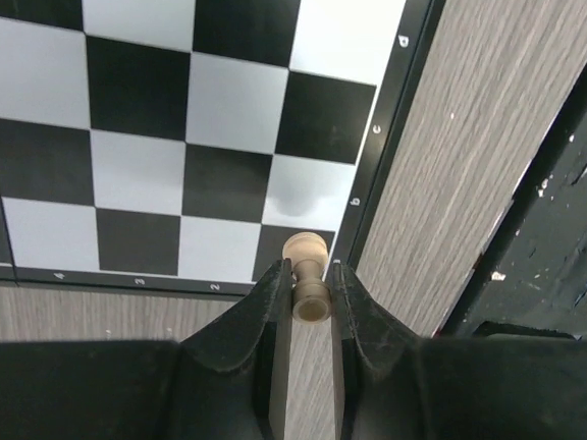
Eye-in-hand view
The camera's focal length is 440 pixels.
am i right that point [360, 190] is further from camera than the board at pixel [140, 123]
Yes.
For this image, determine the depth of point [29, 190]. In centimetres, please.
16.4 cm or so.
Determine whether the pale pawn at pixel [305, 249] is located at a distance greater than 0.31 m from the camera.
No.
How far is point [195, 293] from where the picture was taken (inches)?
About 7.9 in.
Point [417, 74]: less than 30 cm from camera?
Yes.
